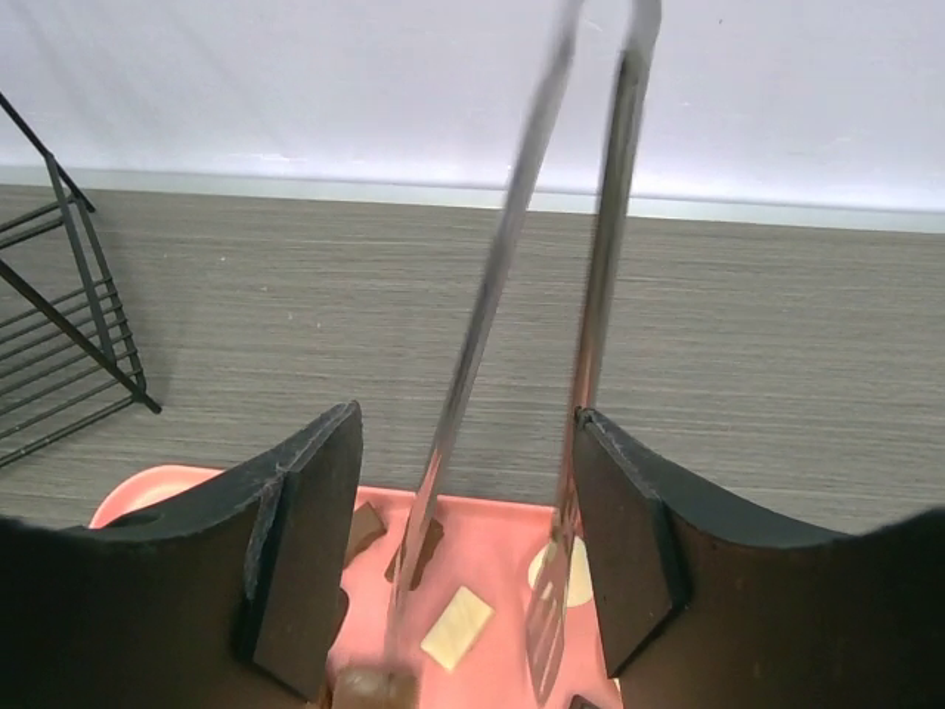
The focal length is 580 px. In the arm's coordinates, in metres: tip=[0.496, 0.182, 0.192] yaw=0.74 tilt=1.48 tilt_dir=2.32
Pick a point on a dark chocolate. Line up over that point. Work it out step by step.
Dark chocolate: at (434, 532)
Spot straight below the gripper: (480, 579)
Offset right in the picture: about -0.022 m
Offset up in the picture: about 0.019 m
Picture right, in the arm's axes = (cos(yaw), sin(yaw)) = (cos(0.74), sin(0.74)) = (0.738, 0.674)
Picture up, in the arm's axes = (-sin(yaw), cos(yaw)) = (-0.674, 0.738)
Move = offset right * picture right + offset up * picture up = -0.022 * (0.738, 0.674) + 0.019 * (-0.674, 0.738) = (-0.029, -0.001) m
Goal = tip + move = (0.496, 0.182) + (-0.029, -0.001) = (0.467, 0.181) m
Length of the move = sqrt((-0.029)^2 + (-0.001)^2) = 0.029 m
Lined up already (within 0.02 m)? 0.029 >= 0.02, so no
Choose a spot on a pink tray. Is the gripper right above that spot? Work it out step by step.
Pink tray: at (488, 550)
Spot straight below the gripper: (480, 579)
Offset right in the picture: about 0.004 m
Offset up in the picture: about 0.014 m
Picture right, in the arm's axes = (cos(yaw), sin(yaw)) = (cos(0.74), sin(0.74)) = (0.738, 0.674)
Picture up, in the arm's axes = (-sin(yaw), cos(yaw)) = (-0.674, 0.738)
Move = offset right * picture right + offset up * picture up = 0.004 * (0.738, 0.674) + 0.014 * (-0.674, 0.738) = (-0.006, 0.013) m
Goal = tip + move = (0.496, 0.182) + (-0.006, 0.013) = (0.490, 0.195) m
Length of the move = sqrt((-0.006)^2 + 0.013^2) = 0.014 m
Lined up (within 0.02 m)? 0.014 < 0.02, so yes
